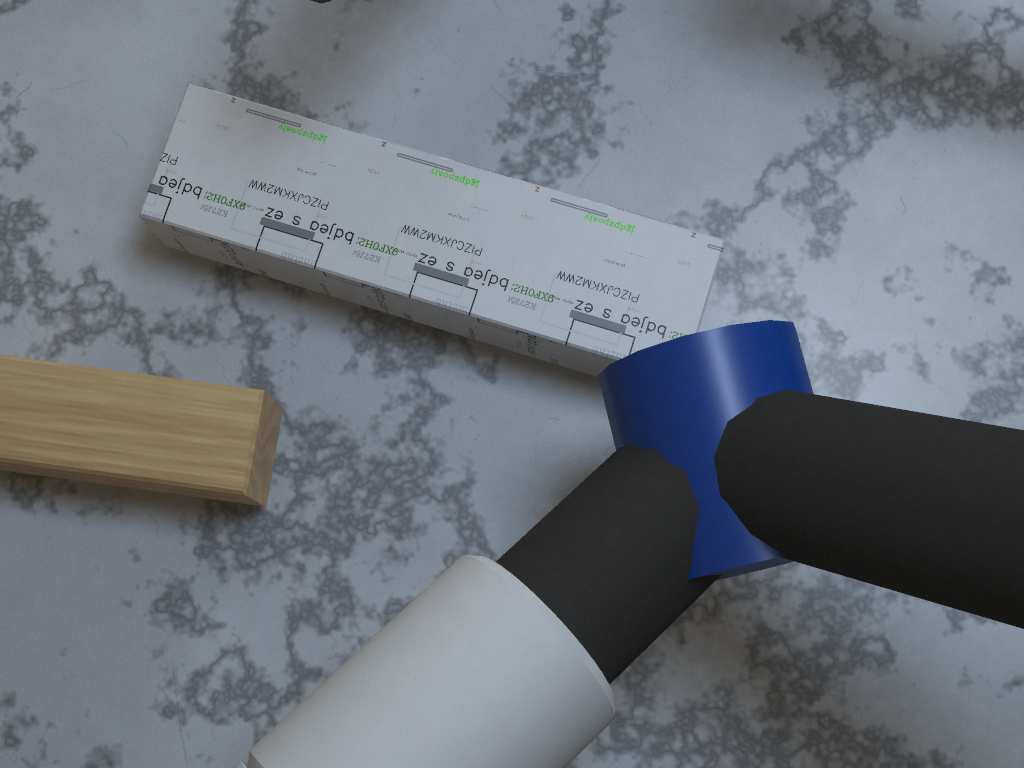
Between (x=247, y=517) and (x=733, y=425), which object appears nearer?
(x=733, y=425)

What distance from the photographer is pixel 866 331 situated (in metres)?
0.522

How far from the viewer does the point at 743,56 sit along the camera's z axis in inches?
21.33

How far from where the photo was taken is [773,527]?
0.386 meters

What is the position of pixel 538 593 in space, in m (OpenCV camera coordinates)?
(0.007, 0.053, 0.391)

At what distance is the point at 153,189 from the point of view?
19.70 inches

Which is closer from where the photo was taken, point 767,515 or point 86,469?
point 767,515

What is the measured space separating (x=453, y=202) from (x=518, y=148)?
0.053 m

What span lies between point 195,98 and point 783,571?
248 millimetres

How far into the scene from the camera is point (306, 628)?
51.0cm

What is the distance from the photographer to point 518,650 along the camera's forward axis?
0.377 meters

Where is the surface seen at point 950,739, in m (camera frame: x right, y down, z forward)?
(0.141, 0.114, 0.496)

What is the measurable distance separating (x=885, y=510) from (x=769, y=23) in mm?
247

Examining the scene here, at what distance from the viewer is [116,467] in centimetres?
48.6

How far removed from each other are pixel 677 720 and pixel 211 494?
16.8 cm

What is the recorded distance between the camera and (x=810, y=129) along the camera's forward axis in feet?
1.758

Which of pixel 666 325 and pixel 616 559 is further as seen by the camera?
pixel 666 325

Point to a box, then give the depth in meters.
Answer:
(424, 235), 0.494 meters
